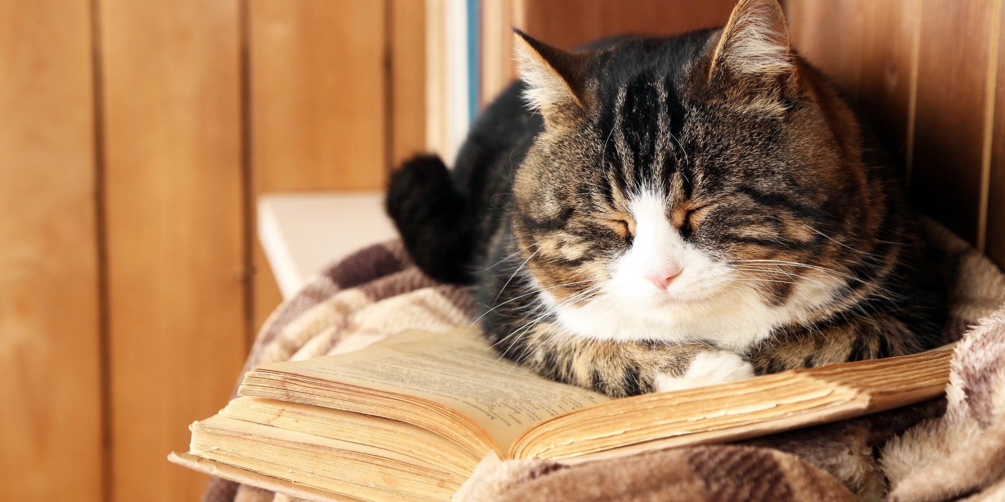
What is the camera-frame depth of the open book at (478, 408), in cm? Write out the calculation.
Opposite edges: (232, 399), (939, 394)
Actual size parallel to the image plane ≈ 26.9 cm
Size in the image = √((939 − 232)² + (399 − 394)²) = 707 px
Focal length ≈ 1840 px
Depth = focal length × actual size / size in the image = 1840 × 26.9 / 707 = 70.0 cm
